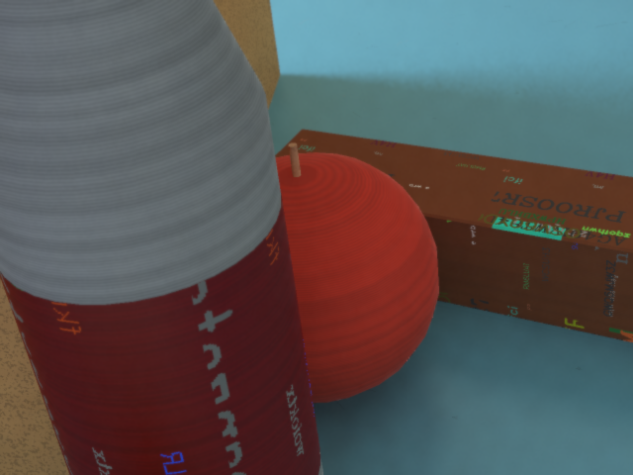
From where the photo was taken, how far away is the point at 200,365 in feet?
0.646

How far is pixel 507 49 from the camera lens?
1.747ft

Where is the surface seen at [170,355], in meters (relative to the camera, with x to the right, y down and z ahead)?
(-0.028, 0.023, 0.193)

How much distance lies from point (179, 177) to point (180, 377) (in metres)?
0.043

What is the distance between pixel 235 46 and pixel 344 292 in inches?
4.15

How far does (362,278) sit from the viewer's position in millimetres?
282

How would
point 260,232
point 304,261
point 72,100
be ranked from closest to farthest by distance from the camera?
point 72,100
point 260,232
point 304,261

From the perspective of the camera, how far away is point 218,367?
199mm

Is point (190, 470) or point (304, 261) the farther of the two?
point (304, 261)

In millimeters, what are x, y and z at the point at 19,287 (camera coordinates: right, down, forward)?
(-57, 10, 193)

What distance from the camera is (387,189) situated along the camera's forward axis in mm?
300

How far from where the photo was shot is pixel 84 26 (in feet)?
0.544

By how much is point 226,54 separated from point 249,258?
0.039 metres

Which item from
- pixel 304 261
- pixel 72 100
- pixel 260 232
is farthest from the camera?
pixel 304 261

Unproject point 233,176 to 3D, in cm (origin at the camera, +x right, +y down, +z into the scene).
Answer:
(-1.5, -1.1, 18.4)

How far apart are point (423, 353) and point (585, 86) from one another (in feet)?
0.685

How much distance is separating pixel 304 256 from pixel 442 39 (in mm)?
305

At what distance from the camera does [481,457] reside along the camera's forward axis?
29.8cm

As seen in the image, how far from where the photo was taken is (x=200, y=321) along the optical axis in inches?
7.55

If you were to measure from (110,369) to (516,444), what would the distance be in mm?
150

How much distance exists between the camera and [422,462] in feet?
0.979

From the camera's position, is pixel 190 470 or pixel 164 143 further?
pixel 190 470

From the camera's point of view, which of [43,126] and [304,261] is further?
[304,261]
